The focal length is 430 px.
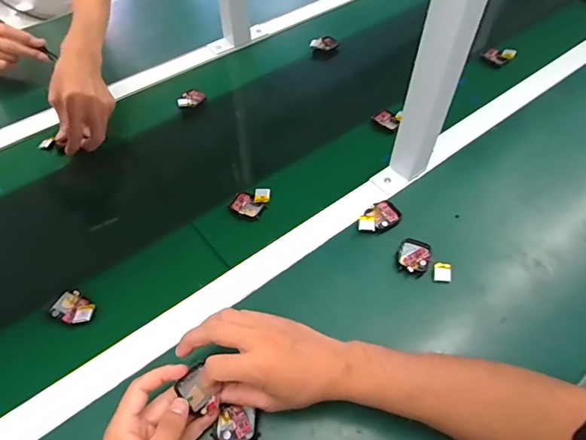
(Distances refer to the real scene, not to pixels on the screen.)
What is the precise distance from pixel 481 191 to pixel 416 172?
0.090 meters

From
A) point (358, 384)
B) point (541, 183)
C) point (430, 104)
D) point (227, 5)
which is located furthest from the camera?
point (227, 5)

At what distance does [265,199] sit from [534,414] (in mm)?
369

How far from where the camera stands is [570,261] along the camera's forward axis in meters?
0.520

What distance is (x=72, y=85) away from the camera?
602 millimetres

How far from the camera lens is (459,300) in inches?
19.64

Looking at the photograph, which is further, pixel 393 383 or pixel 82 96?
pixel 82 96

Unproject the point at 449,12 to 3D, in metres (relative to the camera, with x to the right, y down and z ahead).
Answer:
(0.153, -0.203, 0.416)

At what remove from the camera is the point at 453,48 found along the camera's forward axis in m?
0.441

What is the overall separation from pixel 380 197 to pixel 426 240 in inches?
3.53

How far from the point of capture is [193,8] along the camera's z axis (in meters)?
1.611

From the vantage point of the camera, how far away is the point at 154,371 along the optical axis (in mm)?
381

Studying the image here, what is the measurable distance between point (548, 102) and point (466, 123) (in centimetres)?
113.9

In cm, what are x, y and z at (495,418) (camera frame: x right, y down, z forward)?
(17.0, 16.7, 35.9)

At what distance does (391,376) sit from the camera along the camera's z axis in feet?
1.242

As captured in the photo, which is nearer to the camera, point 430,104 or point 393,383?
point 393,383

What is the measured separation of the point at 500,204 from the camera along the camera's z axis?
56.6 cm

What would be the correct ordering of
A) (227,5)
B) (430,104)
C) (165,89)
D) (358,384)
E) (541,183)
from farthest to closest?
(165,89), (227,5), (541,183), (430,104), (358,384)

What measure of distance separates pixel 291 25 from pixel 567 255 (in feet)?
1.962

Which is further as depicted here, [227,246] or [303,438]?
[227,246]

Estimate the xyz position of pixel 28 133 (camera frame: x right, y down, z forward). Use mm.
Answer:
(-441, -144, 710)

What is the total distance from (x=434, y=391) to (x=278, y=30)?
2.228 feet

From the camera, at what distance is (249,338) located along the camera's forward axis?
0.372m
